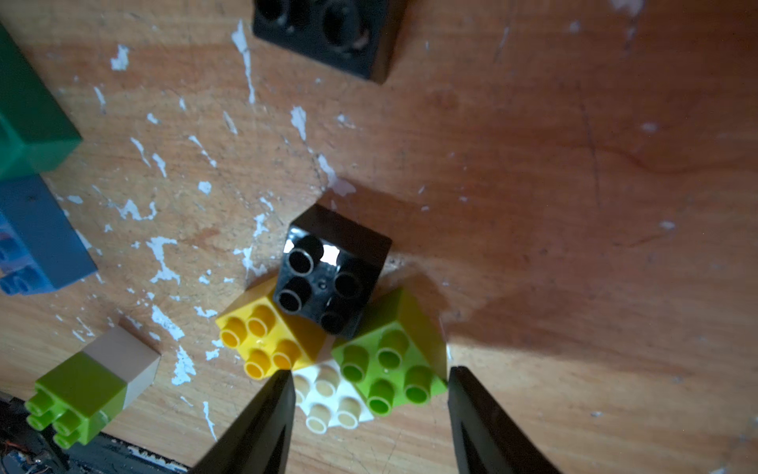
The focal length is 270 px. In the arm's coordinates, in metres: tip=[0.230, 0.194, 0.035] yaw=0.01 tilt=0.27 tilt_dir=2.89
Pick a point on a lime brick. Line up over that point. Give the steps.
Lime brick: pixel (393, 361)
Going straight down, the gripper lands at: (375, 374)
Offset right in the image ≈ 0.007 m
Offset up in the image ≈ 0.008 m
Image right, in the arm's axes = (cos(yaw), sin(yaw)) = (cos(0.01), sin(0.01)) = (1.000, 0.010)
Image up, in the arm's axes = (-sin(yaw), cos(yaw)) = (-0.010, 1.000)
Move = offset right × image right + offset up × image up = 0.007 × (1.000, 0.010) + 0.008 × (-0.010, 1.000) = (0.007, 0.008) m
Goal = tip + move = (0.230, 0.194) + (0.007, 0.008) = (0.237, 0.202) m
Distance to move = √(0.007² + 0.008²) = 0.011 m
Lined up already (within 0.02 m)? 0.011 < 0.02, so yes
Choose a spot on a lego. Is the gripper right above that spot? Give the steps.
Lego: pixel (335, 252)
Going straight down, the gripper lands at: (375, 374)
Offset right in the image ≈ -0.014 m
Offset up in the image ≈ 0.044 m
Image right, in the arm's axes = (cos(yaw), sin(yaw)) = (cos(0.01), sin(0.01)) = (1.000, 0.010)
Image up, in the arm's axes = (-sin(yaw), cos(yaw)) = (-0.010, 1.000)
Move = offset right × image right + offset up × image up = -0.014 × (1.000, 0.010) + 0.044 × (-0.010, 1.000) = (-0.014, 0.044) m
Goal = tip + move = (0.230, 0.194) + (-0.014, 0.044) = (0.216, 0.238) m
Distance to move = √((-0.014)² + 0.044²) = 0.046 m
Lined up (within 0.02 m)? 0.046 ≥ 0.02, so no
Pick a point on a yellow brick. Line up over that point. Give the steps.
Yellow brick: pixel (274, 339)
Going straight down, the gripper lands at: (375, 374)
Offset right in the image ≈ -0.040 m
Offset up in the image ≈ 0.006 m
Image right, in the arm's axes = (cos(yaw), sin(yaw)) = (cos(0.01), sin(0.01)) = (1.000, 0.010)
Image up, in the arm's axes = (-sin(yaw), cos(yaw)) = (-0.010, 1.000)
Move = offset right × image right + offset up × image up = -0.040 × (1.000, 0.010) + 0.006 × (-0.010, 1.000) = (-0.040, 0.006) m
Goal = tip + move = (0.230, 0.194) + (-0.040, 0.006) = (0.190, 0.200) m
Distance to move = √((-0.040)² + 0.006²) = 0.040 m
Lined up already (within 0.02 m)? 0.040 ≥ 0.02, so no
